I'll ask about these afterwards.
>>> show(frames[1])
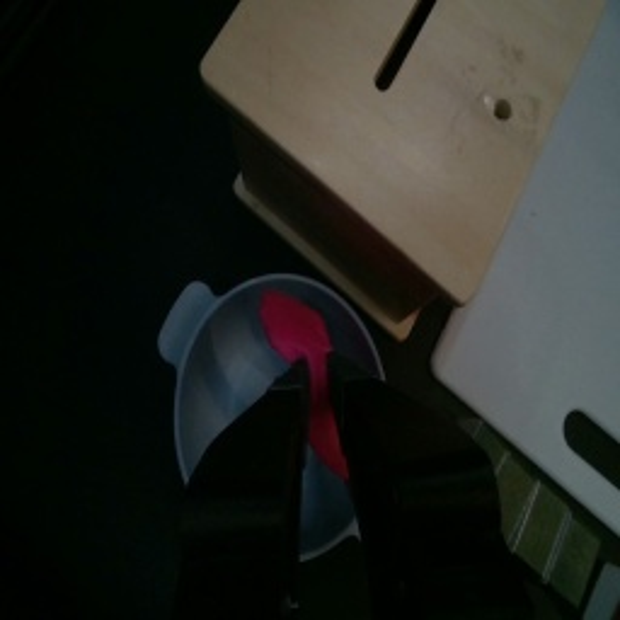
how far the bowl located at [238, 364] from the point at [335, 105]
14.3 cm.
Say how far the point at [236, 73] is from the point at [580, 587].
30.9 cm.
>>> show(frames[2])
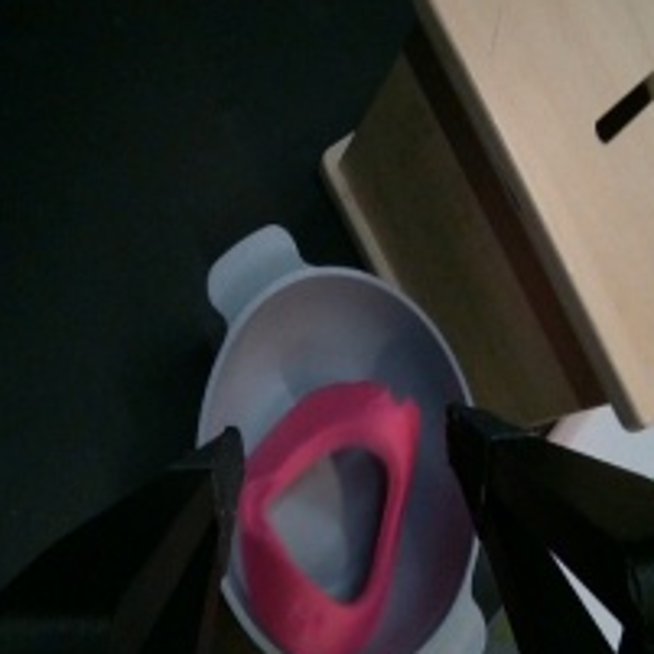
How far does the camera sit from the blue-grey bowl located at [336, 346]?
23.7 cm.
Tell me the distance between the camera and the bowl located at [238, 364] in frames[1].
25.8 cm.
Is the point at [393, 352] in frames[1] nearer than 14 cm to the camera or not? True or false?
False.
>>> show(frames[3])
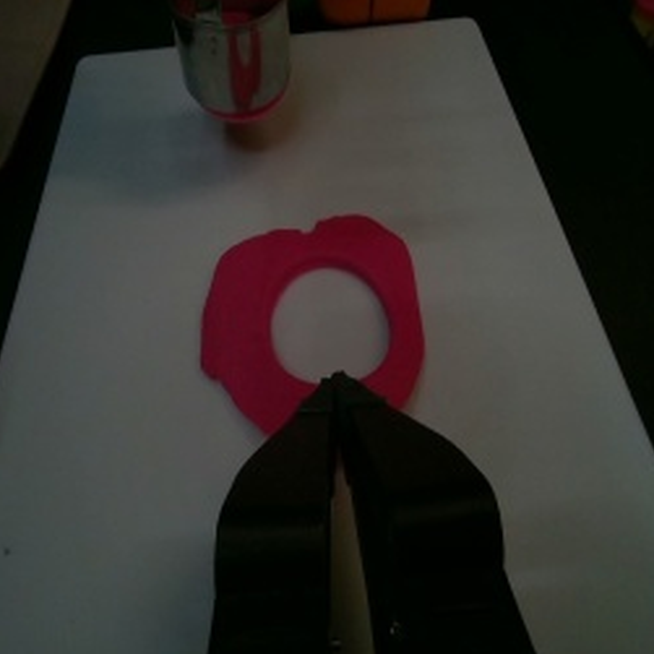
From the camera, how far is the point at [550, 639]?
13.5 cm.
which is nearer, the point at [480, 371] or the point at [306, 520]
The point at [306, 520].
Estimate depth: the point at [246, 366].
17.9 cm.
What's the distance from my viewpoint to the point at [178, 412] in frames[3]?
17.2 cm.
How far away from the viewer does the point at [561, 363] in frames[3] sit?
17.9 cm.
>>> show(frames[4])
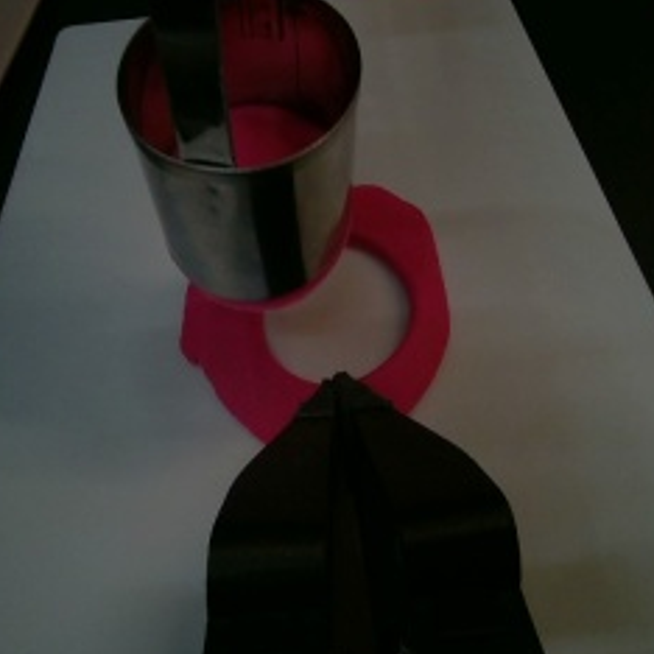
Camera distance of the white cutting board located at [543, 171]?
20.9 cm.
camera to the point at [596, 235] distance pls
19.1 cm.
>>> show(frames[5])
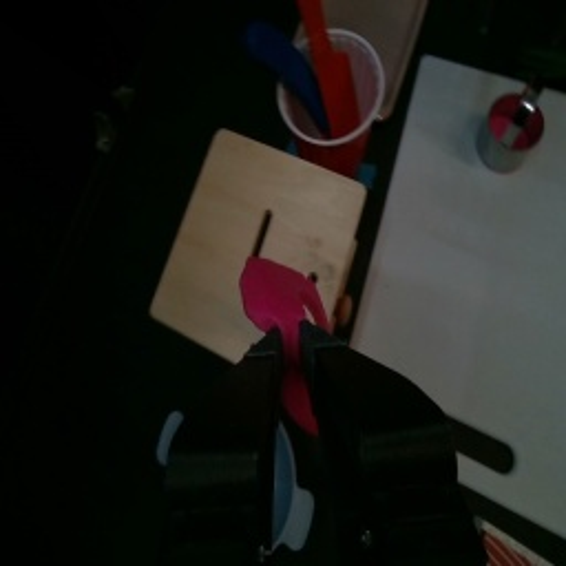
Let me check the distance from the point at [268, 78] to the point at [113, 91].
25.9 cm.
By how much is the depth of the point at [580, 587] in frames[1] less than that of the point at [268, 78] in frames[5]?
27.0 cm.
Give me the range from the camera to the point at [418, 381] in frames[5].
38.0 cm.
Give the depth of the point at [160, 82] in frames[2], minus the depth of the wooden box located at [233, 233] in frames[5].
-5.2 cm.
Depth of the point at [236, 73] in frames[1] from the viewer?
17.4 cm.
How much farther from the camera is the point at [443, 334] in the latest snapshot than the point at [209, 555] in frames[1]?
31.9 cm.
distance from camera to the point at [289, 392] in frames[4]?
15.5 cm.
